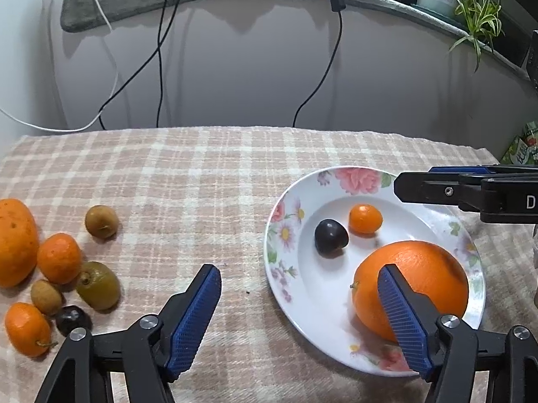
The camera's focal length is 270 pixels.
nearer the camera, the large orange near 431,270 or the flowered white plate: the large orange
the dark fruit near 330,233 distance from viewpoint: 19.3 cm
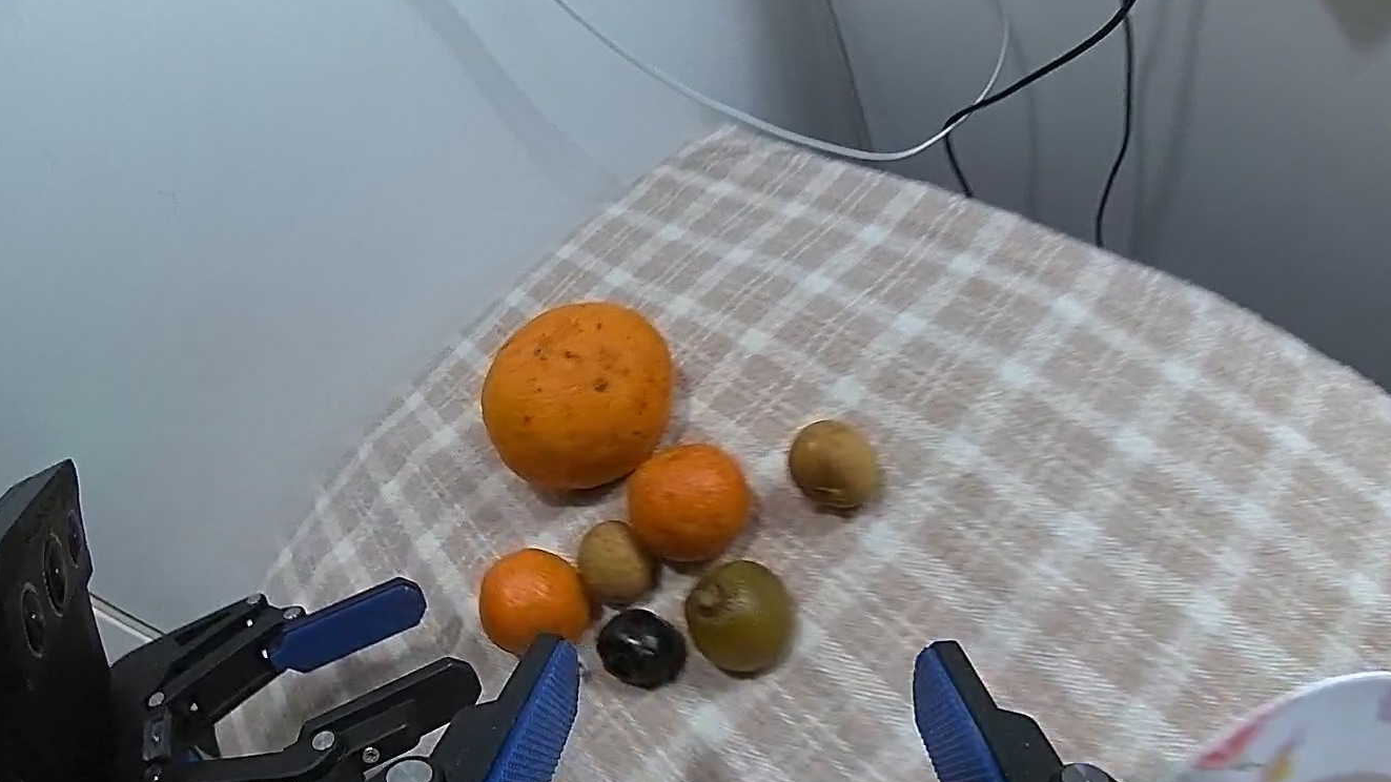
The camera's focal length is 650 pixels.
the dark fruit near 639,647 distance from viewpoint: 18.9 cm
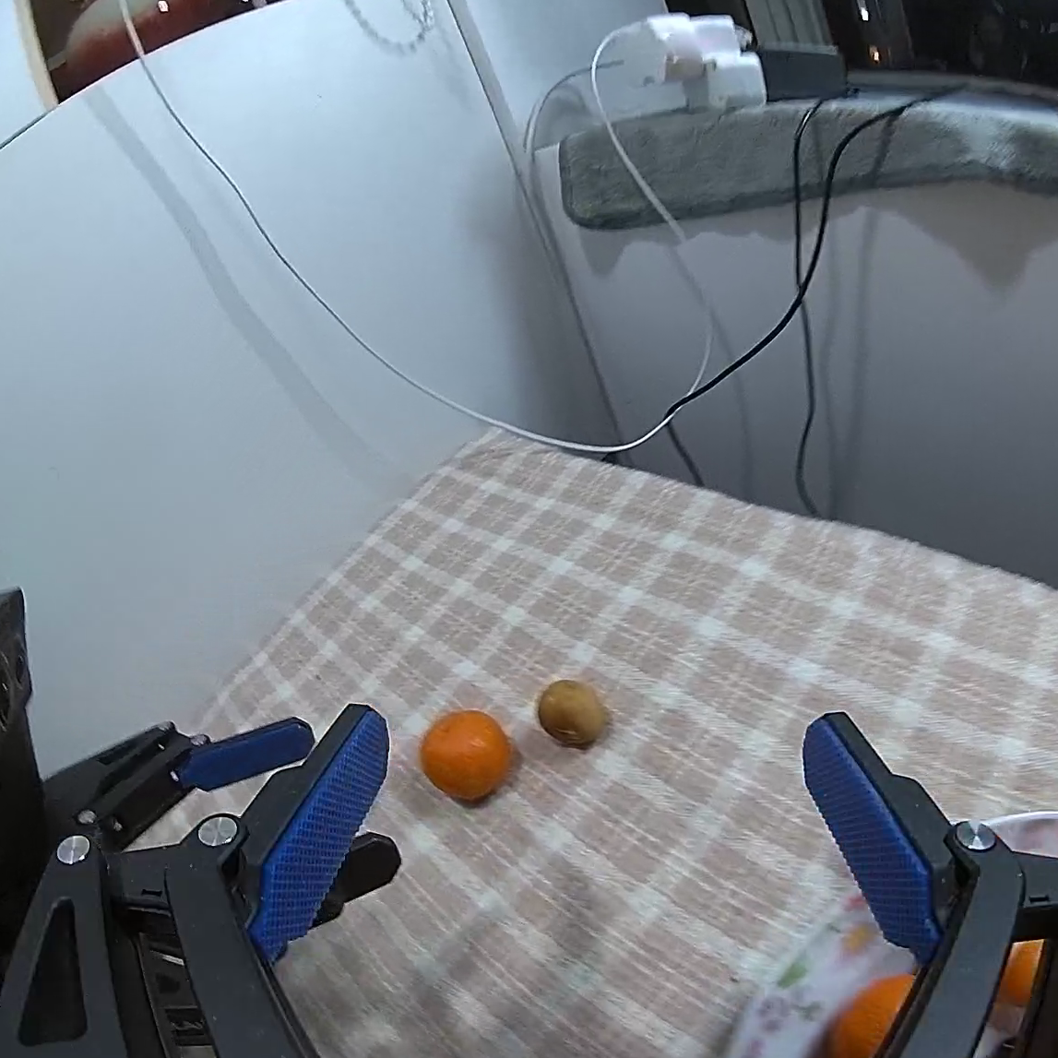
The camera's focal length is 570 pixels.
the small tan-brown oval fruit near 569,708 distance from viewpoint: 22.7 cm
